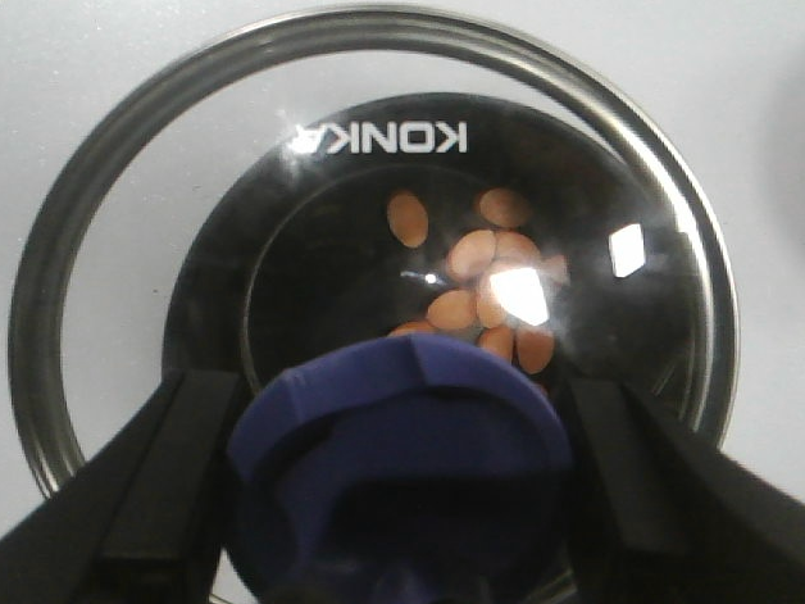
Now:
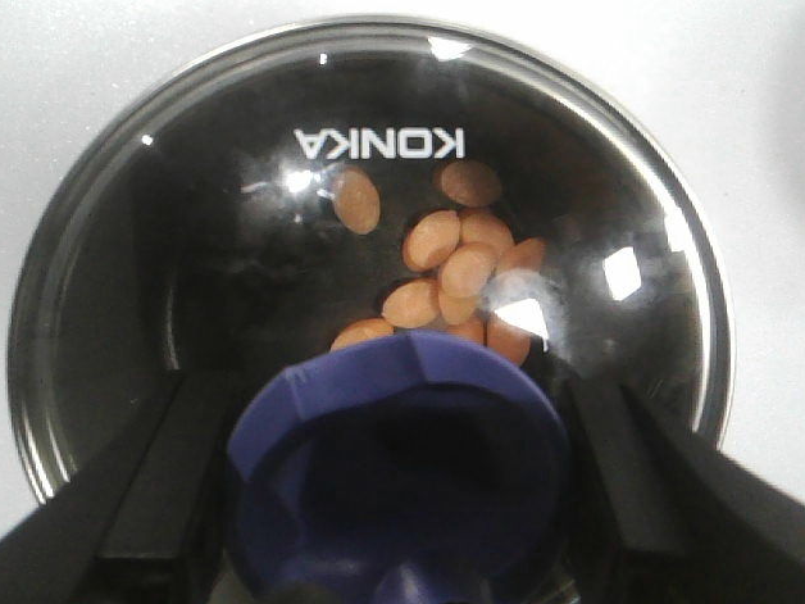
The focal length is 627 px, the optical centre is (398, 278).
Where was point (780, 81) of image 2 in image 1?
[773, 127]
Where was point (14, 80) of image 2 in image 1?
hidden
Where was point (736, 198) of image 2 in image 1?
[737, 226]
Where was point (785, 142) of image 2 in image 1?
[779, 179]
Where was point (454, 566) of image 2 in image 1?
on the gripper
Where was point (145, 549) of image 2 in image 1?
on the gripper
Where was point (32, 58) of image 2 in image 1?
hidden
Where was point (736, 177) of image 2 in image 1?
[736, 208]
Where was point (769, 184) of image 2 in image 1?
[766, 215]
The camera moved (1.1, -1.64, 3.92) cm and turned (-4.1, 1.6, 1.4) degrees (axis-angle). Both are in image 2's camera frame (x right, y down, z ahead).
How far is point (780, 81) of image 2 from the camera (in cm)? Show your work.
Same point in image 1: (773, 127)
Lens distortion: small
Corrected for the turn = (773, 127) rotated by (4.1, -1.6, -1.4) degrees = (753, 72)
Parallax in x = 753 - 780 = -27 px
Pixels from centre = 753 - 398 = 355 px
Depth = (focal length · move right - pixels from centre · move ahead) / parallax = (627 · 1.1 - 355 · 3.92) / (-27) = (689.7 - 1391.6) / (-27) = -701.9 / (-27) = 26.0 cm
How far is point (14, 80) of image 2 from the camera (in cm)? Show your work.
Same point in image 1: hidden, so can't triangulate
Depth by eye ≈ 22.4 cm
